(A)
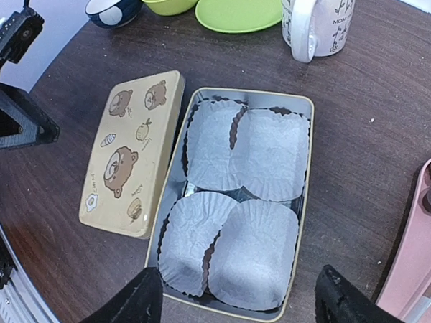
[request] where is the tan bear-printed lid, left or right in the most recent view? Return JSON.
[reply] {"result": "left"}
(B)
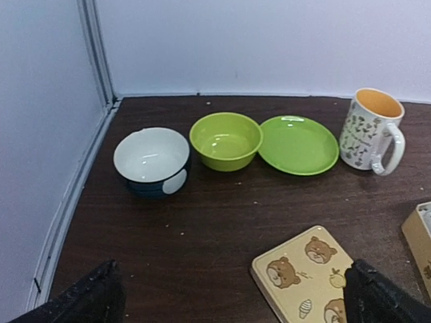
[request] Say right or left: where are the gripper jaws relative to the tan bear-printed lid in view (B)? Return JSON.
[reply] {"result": "left"}
